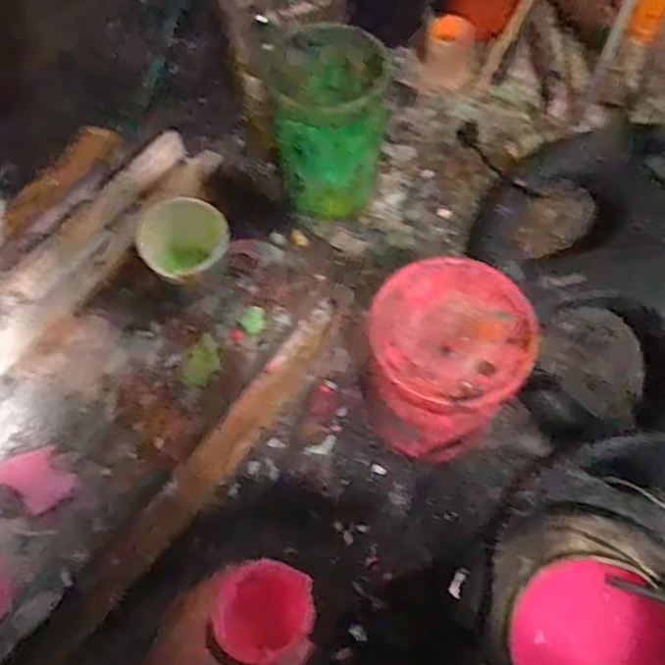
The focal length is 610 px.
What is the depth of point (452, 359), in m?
0.504
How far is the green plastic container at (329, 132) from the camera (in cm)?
72.5
